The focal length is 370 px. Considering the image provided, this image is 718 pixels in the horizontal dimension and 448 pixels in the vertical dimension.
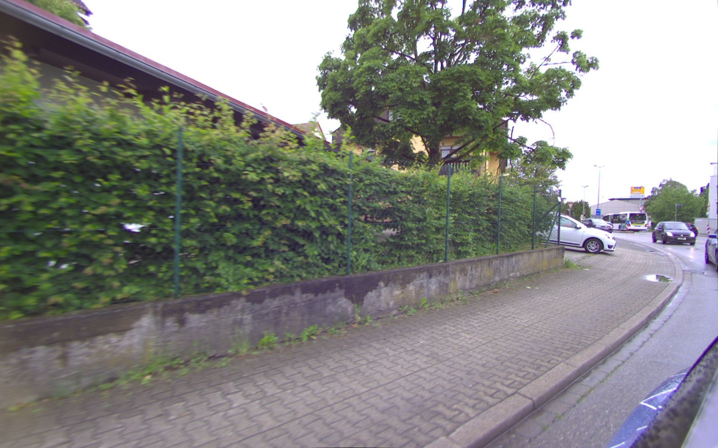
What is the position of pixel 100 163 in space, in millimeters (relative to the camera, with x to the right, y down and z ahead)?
(-2237, -481, 3277)

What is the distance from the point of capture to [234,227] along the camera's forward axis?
13.5 feet

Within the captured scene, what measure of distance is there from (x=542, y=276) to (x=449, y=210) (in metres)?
3.90

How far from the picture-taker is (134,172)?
3.48 meters

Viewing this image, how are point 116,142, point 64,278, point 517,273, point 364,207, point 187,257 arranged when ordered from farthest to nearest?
point 517,273 → point 364,207 → point 187,257 → point 116,142 → point 64,278

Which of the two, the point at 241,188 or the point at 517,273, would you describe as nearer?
the point at 241,188

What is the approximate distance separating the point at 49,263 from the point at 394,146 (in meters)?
12.9

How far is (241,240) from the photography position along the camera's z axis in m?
4.23

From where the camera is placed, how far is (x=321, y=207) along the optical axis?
16.1 ft

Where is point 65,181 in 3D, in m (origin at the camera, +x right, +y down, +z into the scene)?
(-2.47, -0.32, 3.18)

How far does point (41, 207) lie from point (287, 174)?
2363 millimetres

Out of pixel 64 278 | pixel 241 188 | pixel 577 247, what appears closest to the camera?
pixel 64 278

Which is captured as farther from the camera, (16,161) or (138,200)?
(138,200)

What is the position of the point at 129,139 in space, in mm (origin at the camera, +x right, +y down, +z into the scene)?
(-2051, -700, 3381)

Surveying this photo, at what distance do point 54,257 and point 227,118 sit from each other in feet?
6.85

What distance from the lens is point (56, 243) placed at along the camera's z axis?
3.14 m

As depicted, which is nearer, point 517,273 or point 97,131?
point 97,131

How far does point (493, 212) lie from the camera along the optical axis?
9.05 metres

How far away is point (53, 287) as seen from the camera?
3117 millimetres

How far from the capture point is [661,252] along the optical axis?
1692cm

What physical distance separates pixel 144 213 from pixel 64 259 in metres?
0.71

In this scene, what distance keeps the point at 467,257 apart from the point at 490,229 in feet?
6.73

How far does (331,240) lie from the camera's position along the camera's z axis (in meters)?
5.04
